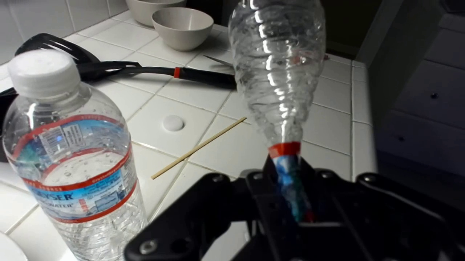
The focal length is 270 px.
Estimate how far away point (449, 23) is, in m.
1.086
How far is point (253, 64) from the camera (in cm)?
14.5
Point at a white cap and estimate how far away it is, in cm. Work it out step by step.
Pixel: (173, 123)
Opposite edges: (162, 123), (184, 123)
Span in pixels = 184 - 162 = 22 px
Physical span ≈ 3.3 cm
Distance from the camera = focal length * physical span / span in pixels = 270 * 3.3 / 22 = 40.5 cm
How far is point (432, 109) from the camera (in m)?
1.322
